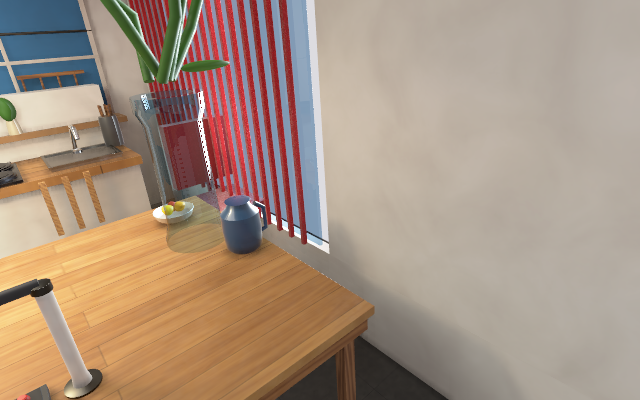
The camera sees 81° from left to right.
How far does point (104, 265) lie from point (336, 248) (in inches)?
48.78

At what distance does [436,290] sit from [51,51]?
3.694 m

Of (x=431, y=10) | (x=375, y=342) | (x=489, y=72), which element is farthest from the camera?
(x=375, y=342)

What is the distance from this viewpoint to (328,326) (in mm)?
1399

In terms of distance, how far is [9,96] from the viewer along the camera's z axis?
2.986m

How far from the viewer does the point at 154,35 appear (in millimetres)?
3206

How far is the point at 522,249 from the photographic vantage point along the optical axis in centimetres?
137.2

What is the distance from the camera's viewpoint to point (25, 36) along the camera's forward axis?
314.0cm

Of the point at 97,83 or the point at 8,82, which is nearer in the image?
the point at 8,82

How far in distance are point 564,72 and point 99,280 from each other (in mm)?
2023

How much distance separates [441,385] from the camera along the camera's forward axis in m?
1.934

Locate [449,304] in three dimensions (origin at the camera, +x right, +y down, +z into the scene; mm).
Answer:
(594, 479, 1720)

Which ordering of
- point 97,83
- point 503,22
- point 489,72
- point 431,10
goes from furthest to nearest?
point 97,83, point 431,10, point 489,72, point 503,22

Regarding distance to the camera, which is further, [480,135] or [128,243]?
[128,243]

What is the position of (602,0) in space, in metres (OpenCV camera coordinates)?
(0.745, -0.526, 0.989)

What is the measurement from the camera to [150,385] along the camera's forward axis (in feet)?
3.959

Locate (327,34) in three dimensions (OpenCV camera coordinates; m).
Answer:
(0.035, -0.778, 1.764)

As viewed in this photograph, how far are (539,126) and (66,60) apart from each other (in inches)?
149.97

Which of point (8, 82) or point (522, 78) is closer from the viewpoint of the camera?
point (522, 78)

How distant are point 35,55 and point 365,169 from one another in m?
3.182

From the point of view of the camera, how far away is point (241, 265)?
1808 mm

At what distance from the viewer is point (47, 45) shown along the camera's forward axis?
3.250m

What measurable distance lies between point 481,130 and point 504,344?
2.946ft
